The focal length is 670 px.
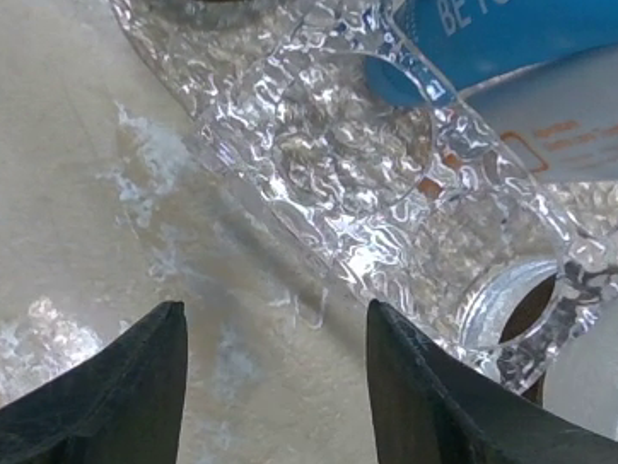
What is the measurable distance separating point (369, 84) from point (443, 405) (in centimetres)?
16.1

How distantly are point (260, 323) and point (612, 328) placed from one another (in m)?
0.118

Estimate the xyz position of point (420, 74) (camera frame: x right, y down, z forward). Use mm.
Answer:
(26, -37, 159)

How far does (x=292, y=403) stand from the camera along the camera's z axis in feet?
0.788

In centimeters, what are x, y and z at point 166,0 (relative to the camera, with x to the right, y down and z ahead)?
(-4.8, -7.8, 22.4)

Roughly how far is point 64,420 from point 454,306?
17.9cm

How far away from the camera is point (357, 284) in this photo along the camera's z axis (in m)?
0.161

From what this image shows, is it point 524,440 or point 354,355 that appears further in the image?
point 354,355

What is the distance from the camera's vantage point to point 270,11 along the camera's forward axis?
0.755ft

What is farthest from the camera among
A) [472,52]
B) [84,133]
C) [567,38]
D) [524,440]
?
[84,133]

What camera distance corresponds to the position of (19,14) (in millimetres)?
220

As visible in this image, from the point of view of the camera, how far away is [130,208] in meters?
0.228

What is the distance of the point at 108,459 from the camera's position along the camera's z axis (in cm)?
8.1

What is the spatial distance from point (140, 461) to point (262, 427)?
14.5cm

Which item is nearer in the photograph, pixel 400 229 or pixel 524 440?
pixel 524 440

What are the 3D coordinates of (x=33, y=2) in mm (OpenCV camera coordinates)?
(-92, -77, 220)

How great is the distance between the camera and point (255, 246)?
0.235 metres

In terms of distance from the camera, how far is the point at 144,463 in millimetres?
100

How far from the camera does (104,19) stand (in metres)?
0.224

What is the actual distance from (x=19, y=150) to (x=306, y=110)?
98 mm

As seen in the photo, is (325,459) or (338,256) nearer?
(338,256)

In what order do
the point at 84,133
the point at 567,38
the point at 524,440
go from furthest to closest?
the point at 84,133 > the point at 567,38 > the point at 524,440
